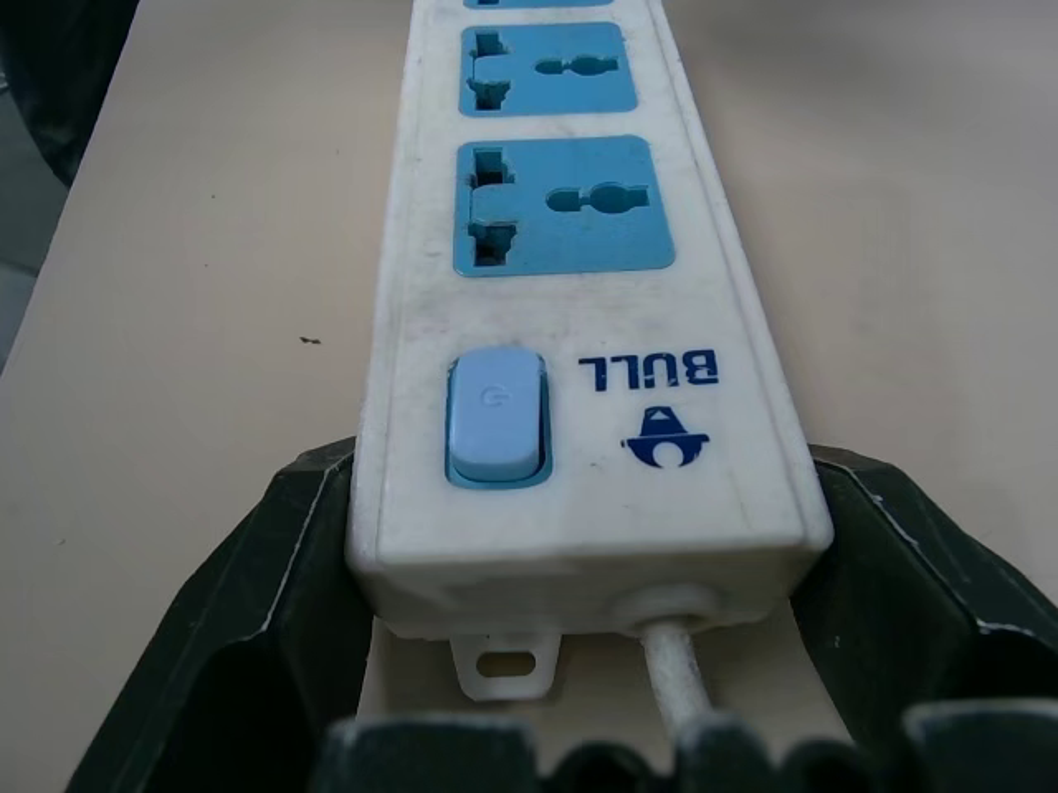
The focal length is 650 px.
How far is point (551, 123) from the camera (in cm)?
10.9
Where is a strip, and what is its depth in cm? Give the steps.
Pixel: (571, 331)
Edges: (367, 384), (746, 261)
Size in pixels = √((746 - 367)² + (384 - 261)²) = 398 px
True size ≈ 5.4 cm
Distance from the camera = focal length × true size / size in pixels = 650 × 5.4 / 398 = 8.8 cm
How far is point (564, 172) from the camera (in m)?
0.101
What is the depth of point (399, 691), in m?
0.093
